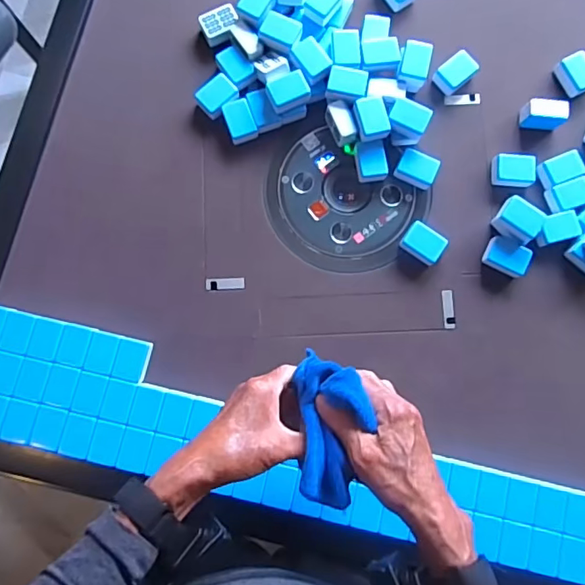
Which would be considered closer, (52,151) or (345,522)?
(345,522)

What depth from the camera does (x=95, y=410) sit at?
65.9 cm

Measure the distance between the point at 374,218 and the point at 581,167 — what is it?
30.4cm

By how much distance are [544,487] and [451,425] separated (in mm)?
132

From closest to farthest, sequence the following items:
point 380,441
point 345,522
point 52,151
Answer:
point 380,441 → point 345,522 → point 52,151

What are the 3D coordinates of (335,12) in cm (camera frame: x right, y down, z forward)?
(6.3, -40.8, 71.4)

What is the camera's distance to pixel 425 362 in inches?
27.80

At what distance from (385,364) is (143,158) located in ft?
1.490

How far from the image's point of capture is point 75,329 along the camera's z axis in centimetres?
66.9

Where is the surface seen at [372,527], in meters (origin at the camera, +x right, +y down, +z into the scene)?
(0.099, 0.290, 0.651)

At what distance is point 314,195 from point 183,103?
0.238 m

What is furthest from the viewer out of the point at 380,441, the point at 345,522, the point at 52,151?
the point at 52,151

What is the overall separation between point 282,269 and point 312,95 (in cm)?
24.6

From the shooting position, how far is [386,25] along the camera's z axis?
71.9cm

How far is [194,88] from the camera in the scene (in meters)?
0.732

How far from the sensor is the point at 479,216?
2.379 feet

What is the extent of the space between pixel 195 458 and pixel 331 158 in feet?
1.527

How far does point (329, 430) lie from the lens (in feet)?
1.535

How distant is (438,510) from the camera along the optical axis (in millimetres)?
427

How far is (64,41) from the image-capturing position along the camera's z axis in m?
0.730

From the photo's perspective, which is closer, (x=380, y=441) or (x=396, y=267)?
(x=380, y=441)

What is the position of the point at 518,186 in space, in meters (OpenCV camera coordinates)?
(0.324, -0.154, 0.719)

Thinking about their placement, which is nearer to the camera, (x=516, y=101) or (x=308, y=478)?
(x=308, y=478)
